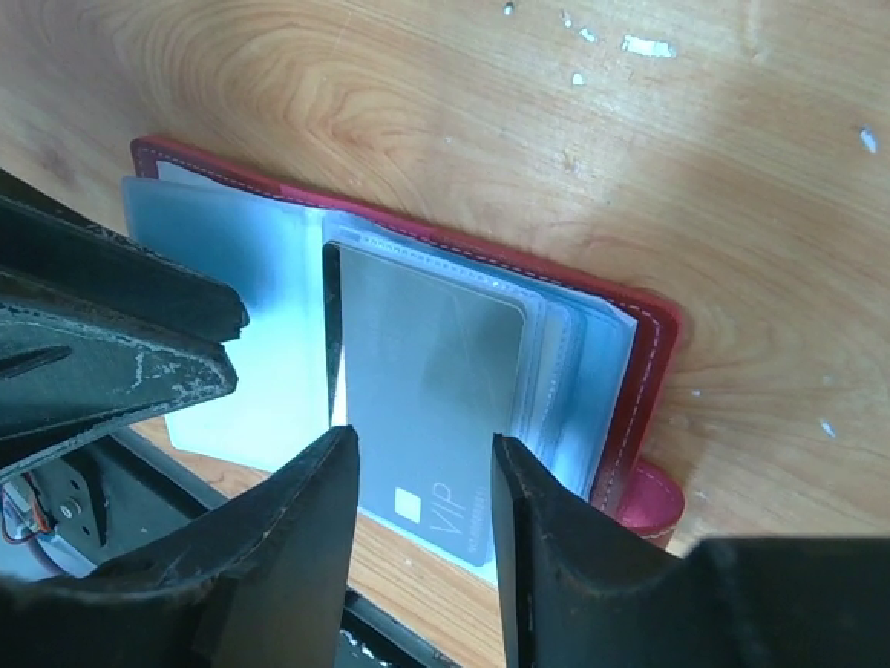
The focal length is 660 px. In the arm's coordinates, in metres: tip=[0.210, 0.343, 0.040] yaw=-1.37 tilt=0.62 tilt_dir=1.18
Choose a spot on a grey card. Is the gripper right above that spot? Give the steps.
Grey card: at (434, 330)
Going straight down, the gripper lands at: (455, 410)
Offset right in the picture ~ -0.005 m
Offset up in the picture ~ 0.021 m
Picture right, in the arm's axes = (cos(yaw), sin(yaw)) = (cos(-1.37), sin(-1.37)) = (0.199, -0.980)
Picture up, in the arm's axes = (-sin(yaw), cos(yaw)) = (0.980, 0.199)
Move = offset right * picture right + offset up * picture up = -0.005 * (0.199, -0.980) + 0.021 * (0.980, 0.199) = (0.020, 0.009) m
Target = tip + move = (0.210, 0.343) + (0.020, 0.009) = (0.230, 0.352) m
Distance to move = sqrt(0.020**2 + 0.009**2) = 0.022 m
Lined up (within 0.02 m)? 0.022 >= 0.02, so no
